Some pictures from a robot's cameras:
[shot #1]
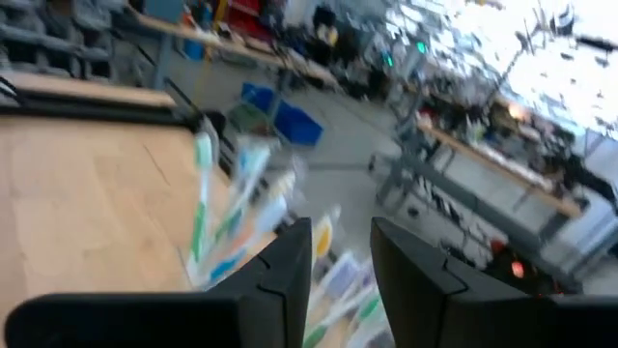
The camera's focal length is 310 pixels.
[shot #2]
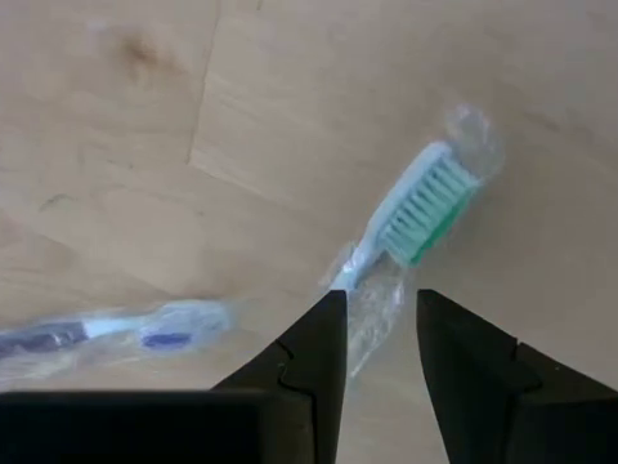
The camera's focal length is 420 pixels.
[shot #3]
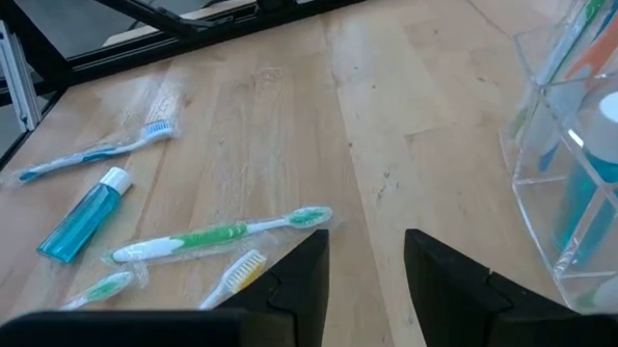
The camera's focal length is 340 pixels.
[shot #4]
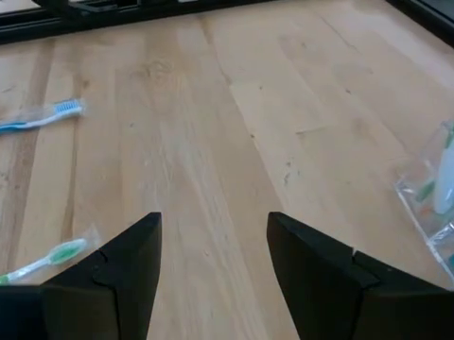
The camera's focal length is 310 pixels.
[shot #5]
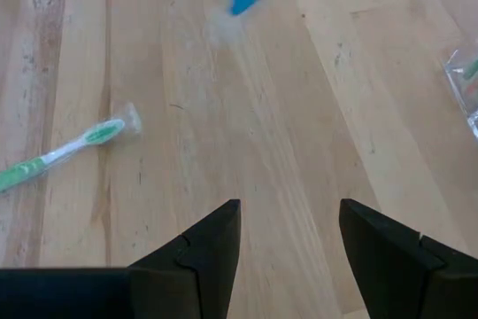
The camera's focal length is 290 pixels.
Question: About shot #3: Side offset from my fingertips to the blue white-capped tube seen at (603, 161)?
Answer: Right: 104 mm

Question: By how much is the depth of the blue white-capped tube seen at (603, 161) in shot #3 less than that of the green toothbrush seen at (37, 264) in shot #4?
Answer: 105 mm

